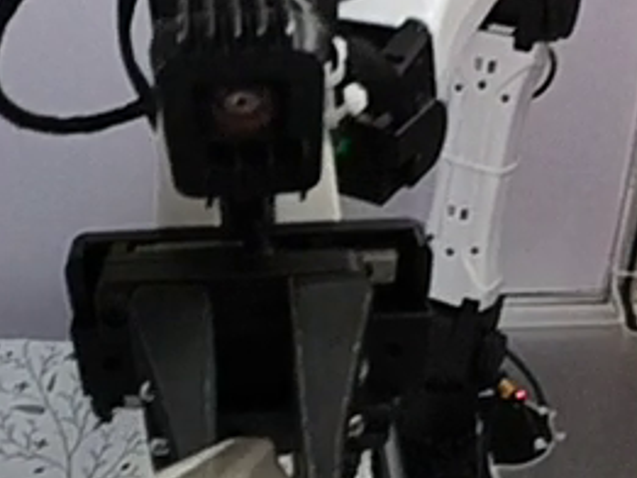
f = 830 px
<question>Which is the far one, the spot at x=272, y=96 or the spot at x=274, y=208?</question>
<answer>the spot at x=274, y=208</answer>
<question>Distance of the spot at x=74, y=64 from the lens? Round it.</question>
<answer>29 inches</answer>
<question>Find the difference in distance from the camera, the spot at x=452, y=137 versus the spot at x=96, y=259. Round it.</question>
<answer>13 inches</answer>
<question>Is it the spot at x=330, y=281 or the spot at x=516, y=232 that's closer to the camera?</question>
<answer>the spot at x=330, y=281</answer>
